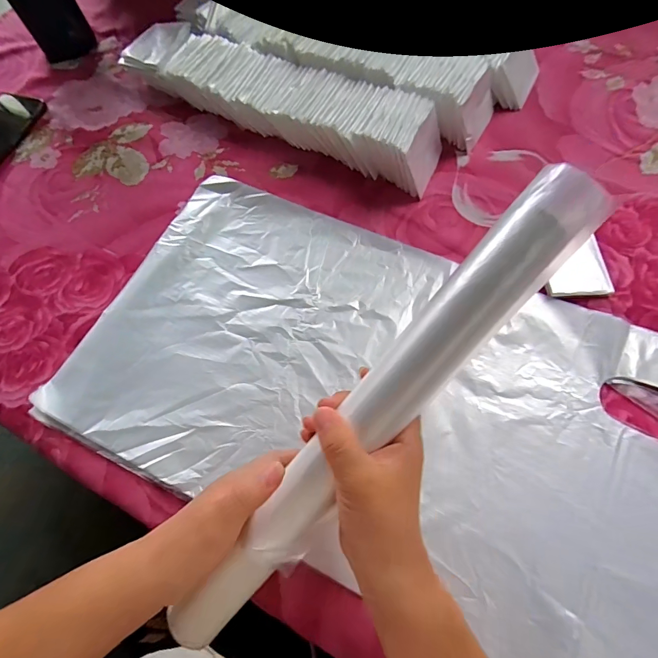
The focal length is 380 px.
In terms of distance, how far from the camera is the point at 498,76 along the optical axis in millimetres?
462

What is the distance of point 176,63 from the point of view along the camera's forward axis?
1.570 ft

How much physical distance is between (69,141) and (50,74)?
5.43 inches

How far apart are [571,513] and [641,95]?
516mm

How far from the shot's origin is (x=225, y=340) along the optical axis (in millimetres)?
378

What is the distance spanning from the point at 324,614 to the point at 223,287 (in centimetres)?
30.5

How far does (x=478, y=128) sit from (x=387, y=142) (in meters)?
0.144

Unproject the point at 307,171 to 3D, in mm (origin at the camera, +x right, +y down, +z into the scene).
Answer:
(-26, -191, 463)

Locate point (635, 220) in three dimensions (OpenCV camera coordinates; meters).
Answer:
(0.330, -0.117, 0.411)

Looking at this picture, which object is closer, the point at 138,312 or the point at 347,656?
the point at 347,656

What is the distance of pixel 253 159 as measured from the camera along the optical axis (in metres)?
0.473

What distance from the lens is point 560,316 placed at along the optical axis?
1.204ft

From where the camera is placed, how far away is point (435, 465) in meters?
0.326

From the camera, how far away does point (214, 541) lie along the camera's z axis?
8.64 inches

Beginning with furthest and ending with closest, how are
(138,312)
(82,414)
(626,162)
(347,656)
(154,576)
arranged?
(626,162), (138,312), (82,414), (347,656), (154,576)

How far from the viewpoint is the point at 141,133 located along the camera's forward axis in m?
0.488

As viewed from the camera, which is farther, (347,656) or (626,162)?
(626,162)

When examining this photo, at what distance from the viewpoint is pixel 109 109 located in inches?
19.89

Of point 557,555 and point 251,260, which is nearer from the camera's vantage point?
point 557,555

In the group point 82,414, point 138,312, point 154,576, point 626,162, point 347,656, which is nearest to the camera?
point 154,576

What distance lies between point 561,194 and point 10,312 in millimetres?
506

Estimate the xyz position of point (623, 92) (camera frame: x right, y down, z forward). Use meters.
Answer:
(0.373, -0.299, 0.482)

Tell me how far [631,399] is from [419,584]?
261 mm
